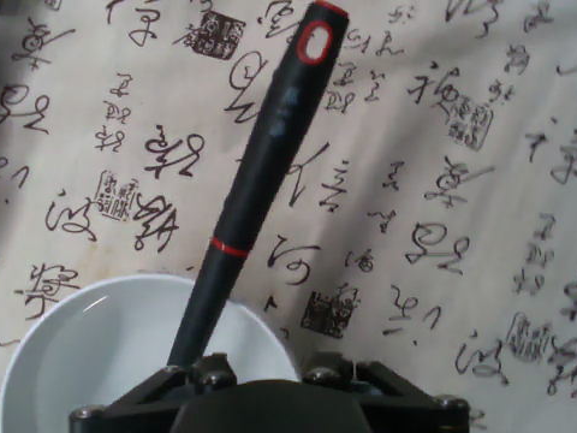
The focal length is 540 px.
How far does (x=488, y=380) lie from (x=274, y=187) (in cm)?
22.5

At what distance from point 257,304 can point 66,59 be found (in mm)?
220

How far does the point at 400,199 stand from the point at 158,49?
201mm

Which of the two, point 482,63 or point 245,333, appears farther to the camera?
point 482,63

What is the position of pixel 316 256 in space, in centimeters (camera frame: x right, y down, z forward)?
(2.0, 2.9, 38.6)

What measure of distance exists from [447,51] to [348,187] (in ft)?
0.384

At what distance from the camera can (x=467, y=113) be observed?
385mm

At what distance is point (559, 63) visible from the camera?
38.4 cm

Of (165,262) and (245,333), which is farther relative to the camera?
(165,262)

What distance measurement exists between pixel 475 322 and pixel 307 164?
0.163 metres

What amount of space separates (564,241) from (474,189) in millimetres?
72

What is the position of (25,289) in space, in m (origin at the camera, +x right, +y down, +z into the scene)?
(-0.188, 0.052, 0.387)

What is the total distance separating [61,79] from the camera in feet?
1.254

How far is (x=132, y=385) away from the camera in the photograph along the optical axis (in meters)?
0.370

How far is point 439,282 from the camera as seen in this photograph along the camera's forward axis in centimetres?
38.7

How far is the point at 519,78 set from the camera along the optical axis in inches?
15.13

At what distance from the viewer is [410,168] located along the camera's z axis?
386 mm

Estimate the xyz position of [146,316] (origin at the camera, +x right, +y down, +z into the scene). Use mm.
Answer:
(-95, 67, 363)

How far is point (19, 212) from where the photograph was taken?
38.6 centimetres

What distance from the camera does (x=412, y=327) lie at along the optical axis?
15.26 inches
